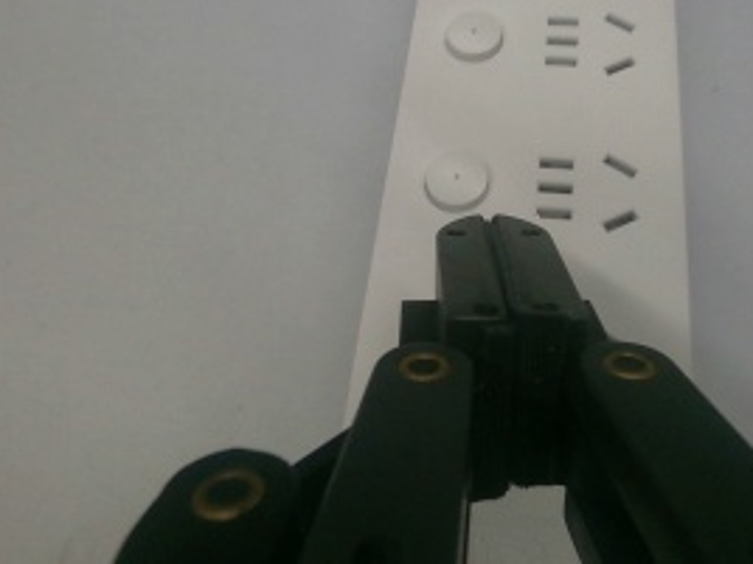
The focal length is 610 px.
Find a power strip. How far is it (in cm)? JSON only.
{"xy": [538, 138], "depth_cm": 15.2}
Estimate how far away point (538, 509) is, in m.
0.090
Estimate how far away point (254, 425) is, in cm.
15.5
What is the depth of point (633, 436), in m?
0.059
